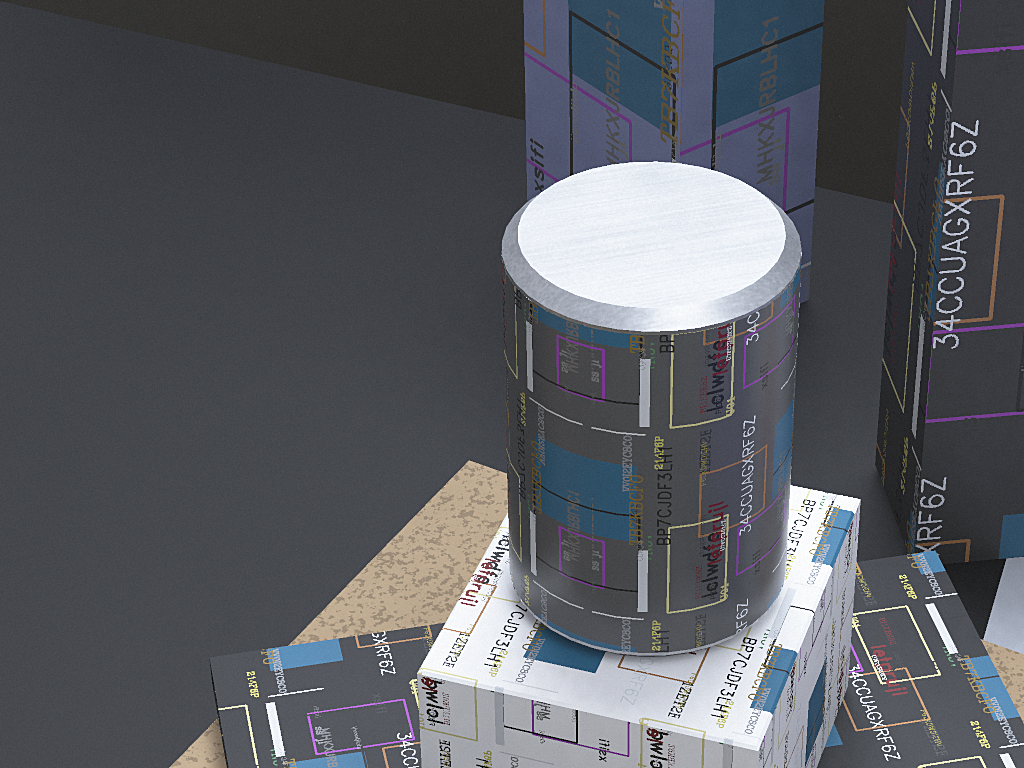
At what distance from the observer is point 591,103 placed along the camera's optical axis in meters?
1.071

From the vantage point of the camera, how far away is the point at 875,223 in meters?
1.167

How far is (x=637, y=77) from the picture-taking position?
1039 millimetres

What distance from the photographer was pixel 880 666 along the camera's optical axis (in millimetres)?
835

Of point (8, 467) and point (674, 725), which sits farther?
point (8, 467)

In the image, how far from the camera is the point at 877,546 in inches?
39.30

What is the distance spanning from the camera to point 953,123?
88.0cm

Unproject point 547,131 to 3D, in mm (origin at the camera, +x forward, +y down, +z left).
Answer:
(1105, -99, -14)

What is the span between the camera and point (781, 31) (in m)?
1.037

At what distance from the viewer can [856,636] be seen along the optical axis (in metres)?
0.846

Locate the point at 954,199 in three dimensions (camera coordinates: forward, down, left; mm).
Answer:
(897, -59, -140)

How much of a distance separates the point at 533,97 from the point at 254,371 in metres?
0.152

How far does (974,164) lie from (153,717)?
32.2cm

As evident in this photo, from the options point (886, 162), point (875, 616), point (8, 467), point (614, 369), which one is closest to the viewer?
point (614, 369)

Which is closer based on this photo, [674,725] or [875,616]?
[674,725]

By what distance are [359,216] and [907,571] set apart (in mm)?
382

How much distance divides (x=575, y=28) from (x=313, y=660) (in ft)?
1.044

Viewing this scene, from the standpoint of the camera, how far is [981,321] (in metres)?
0.927

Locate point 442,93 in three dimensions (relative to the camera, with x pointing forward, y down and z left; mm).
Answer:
(1590, -163, 39)

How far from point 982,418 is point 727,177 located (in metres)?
0.265

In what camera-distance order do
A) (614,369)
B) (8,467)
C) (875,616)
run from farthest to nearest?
(8,467) > (875,616) > (614,369)

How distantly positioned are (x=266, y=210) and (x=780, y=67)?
0.249m
